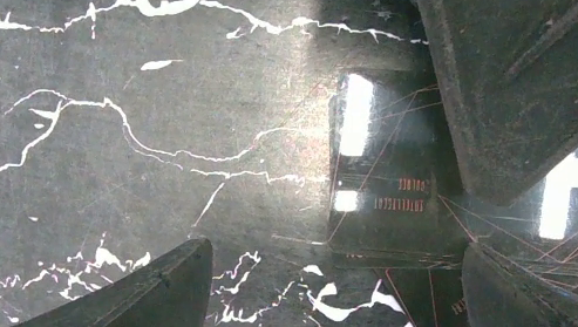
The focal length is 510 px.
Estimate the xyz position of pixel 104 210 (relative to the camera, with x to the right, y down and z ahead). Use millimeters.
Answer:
(-62, 16, 178)

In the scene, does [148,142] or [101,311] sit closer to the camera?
[101,311]

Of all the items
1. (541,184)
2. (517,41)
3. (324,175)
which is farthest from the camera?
(324,175)

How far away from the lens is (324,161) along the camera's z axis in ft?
0.54

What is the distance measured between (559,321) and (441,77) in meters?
0.05

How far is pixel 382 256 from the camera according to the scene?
15.5 centimetres

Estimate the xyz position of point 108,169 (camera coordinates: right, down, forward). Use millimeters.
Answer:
(-60, 2, 179)

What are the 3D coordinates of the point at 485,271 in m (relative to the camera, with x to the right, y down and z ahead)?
(0.049, 0.027, 0.121)

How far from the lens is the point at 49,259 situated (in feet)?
0.60

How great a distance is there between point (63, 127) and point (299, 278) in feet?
0.31

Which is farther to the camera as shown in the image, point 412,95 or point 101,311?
point 412,95

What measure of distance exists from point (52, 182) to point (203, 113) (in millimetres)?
58

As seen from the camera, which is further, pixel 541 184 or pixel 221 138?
pixel 221 138

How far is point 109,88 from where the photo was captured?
0.18 metres

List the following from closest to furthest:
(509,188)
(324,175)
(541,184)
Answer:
(509,188) → (541,184) → (324,175)

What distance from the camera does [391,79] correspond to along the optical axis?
161 millimetres

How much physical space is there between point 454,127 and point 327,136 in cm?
6.7

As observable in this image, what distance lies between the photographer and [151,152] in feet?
0.58

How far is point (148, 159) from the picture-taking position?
17.6cm

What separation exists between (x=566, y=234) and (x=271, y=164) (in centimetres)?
9.4

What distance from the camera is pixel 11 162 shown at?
0.607 feet

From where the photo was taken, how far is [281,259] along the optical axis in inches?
6.57

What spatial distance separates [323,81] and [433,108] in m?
0.04
